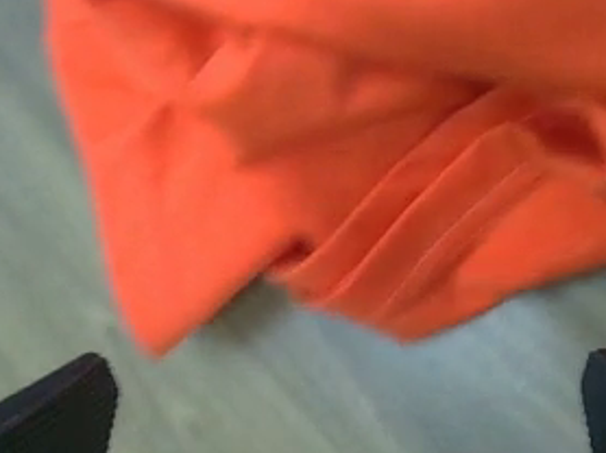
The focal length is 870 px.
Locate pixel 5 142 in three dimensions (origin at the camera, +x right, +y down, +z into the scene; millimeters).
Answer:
(-110, -31, 330)

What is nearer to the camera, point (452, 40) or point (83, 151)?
point (452, 40)

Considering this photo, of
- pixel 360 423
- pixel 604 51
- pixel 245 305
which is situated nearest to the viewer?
pixel 604 51

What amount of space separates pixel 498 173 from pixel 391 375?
0.234 feet

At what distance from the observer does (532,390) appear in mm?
223

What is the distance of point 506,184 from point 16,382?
21.0 cm

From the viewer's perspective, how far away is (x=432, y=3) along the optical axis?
168 mm

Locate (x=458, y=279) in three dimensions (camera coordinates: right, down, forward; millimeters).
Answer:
(41, 14, 224)

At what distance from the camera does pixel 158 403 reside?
0.961ft

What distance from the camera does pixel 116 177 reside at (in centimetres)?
26.7

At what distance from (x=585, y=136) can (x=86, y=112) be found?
0.530ft

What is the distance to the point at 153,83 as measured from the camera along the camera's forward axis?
24.1 centimetres

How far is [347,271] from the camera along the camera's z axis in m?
0.227

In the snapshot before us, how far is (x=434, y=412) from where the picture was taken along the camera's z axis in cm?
23.8

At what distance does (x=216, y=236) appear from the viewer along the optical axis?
0.244m

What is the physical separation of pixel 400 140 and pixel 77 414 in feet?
0.360

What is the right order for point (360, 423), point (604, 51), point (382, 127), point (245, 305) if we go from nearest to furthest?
point (604, 51)
point (382, 127)
point (360, 423)
point (245, 305)

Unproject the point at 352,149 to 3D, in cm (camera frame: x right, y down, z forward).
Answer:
(1.2, -1.9, 21.5)

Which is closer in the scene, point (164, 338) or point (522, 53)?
point (522, 53)

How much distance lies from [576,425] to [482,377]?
2.8 centimetres

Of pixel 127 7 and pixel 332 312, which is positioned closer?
pixel 127 7

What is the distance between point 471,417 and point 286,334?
63 mm

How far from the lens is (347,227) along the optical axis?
0.222 metres
